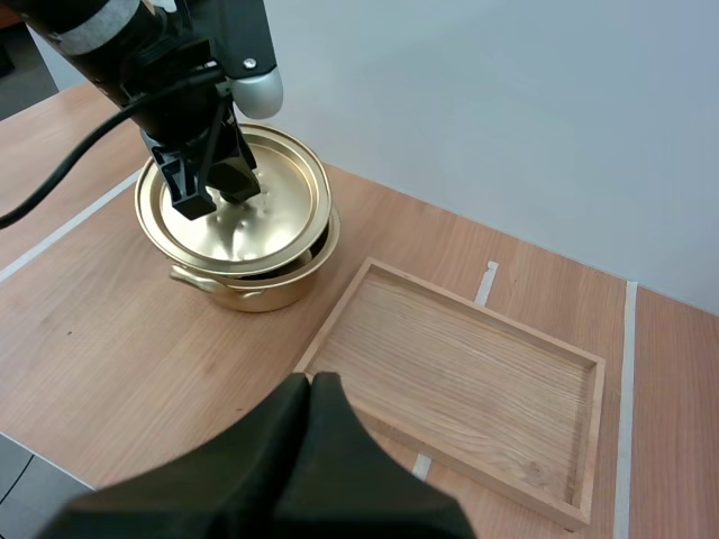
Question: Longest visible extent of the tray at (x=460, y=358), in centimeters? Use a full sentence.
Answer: The true length of the tray at (x=460, y=358), not its pixel size, is 25.7 cm.

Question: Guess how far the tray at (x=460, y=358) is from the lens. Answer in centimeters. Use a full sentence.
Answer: Judging by eye, the tray at (x=460, y=358) is 42.0 cm from the camera.

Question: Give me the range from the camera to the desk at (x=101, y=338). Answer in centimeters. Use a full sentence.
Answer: In camera coordinates, the desk at (x=101, y=338) has a depth of 39.8 cm.

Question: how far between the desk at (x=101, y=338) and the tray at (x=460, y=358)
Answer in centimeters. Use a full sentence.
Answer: The estimated distance from the tray at (x=460, y=358) to the desk at (x=101, y=338) is 33.6 cm.

